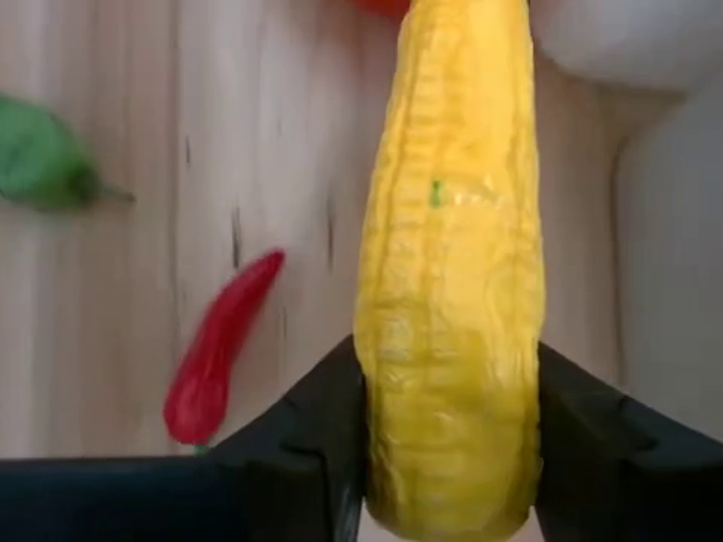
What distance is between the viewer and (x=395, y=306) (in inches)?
3.21

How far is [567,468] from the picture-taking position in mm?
72

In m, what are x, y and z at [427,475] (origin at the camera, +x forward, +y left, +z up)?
(0.077, -0.010, -0.032)

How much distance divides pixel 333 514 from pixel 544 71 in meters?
0.15

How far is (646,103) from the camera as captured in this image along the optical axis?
0.552 feet

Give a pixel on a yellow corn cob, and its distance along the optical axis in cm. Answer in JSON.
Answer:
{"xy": [449, 256], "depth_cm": 8.1}

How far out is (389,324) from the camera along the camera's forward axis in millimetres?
82

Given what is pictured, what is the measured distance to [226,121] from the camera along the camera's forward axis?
142mm

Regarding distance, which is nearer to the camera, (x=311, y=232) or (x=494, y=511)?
(x=494, y=511)

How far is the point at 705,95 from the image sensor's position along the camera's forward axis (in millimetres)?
130

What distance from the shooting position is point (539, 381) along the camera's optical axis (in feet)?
0.27

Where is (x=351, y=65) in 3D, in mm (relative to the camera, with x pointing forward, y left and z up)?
(150, 3, 63)

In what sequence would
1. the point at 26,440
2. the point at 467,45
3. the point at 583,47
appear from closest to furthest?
the point at 467,45
the point at 26,440
the point at 583,47

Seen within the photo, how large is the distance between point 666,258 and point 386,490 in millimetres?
109

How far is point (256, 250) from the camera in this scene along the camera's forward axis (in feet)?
0.46

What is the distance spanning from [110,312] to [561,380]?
0.368 feet

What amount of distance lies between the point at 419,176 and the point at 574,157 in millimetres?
101

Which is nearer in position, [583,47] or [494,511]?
[494,511]
